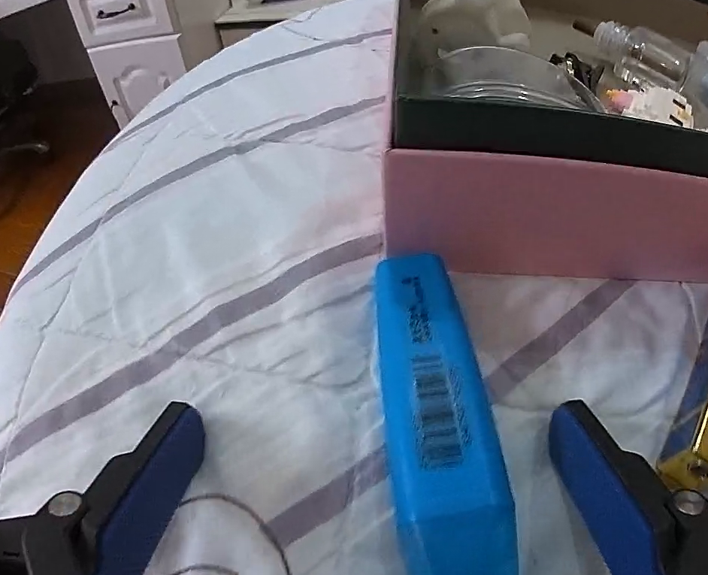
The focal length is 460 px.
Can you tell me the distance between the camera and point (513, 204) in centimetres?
11.4

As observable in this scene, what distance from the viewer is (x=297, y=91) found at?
7.91 inches

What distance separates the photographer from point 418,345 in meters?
0.11

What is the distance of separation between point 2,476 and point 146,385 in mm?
61

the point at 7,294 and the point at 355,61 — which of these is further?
the point at 7,294

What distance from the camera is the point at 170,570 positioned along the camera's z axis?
0.293 ft

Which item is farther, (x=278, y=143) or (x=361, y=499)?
(x=278, y=143)

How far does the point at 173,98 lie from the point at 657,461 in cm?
25.2

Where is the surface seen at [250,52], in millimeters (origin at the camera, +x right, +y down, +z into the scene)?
(-59, -131, 232)

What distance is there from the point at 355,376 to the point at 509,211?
0.06 metres

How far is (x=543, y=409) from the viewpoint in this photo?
11.0cm

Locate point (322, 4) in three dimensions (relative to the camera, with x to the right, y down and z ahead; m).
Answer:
(-0.080, -0.665, 0.942)

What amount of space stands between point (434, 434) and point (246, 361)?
54 mm

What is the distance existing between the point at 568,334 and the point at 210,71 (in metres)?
0.22

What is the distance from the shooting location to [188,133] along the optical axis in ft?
0.61

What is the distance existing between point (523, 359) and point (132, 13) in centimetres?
106.3

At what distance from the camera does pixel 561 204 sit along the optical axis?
11.2 centimetres

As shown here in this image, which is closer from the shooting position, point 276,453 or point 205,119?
point 276,453

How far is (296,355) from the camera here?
4.83 inches

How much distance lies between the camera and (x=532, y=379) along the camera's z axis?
11.5 centimetres

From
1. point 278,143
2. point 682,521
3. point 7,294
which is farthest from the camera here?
point 7,294

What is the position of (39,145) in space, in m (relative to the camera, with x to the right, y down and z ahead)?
(-1.165, -0.512, 1.359)

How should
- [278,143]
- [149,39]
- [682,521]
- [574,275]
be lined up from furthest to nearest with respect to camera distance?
[149,39], [278,143], [574,275], [682,521]
